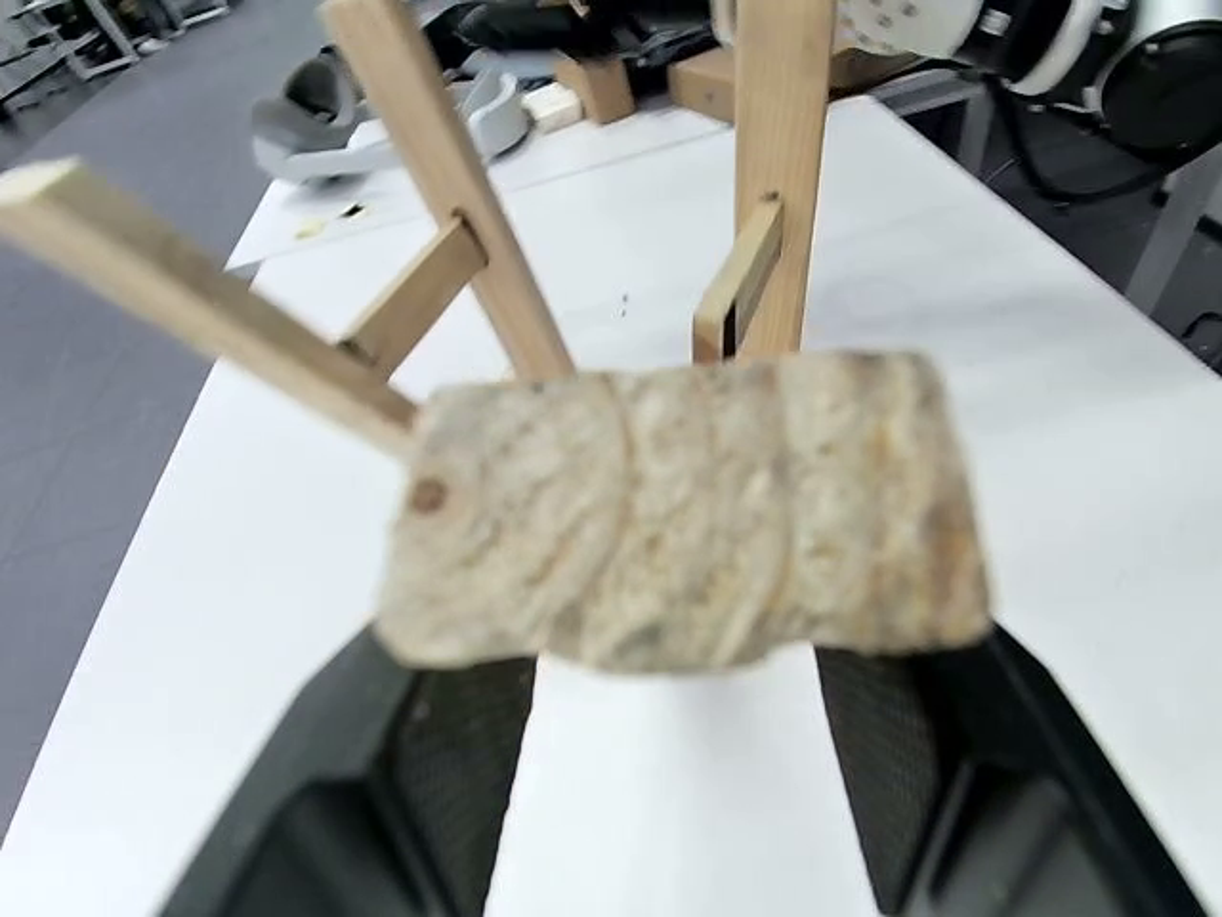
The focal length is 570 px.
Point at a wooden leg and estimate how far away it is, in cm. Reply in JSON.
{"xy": [783, 37], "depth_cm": 15.8}
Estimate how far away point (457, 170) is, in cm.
18.1
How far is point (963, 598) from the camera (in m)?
0.058
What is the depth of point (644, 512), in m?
0.055
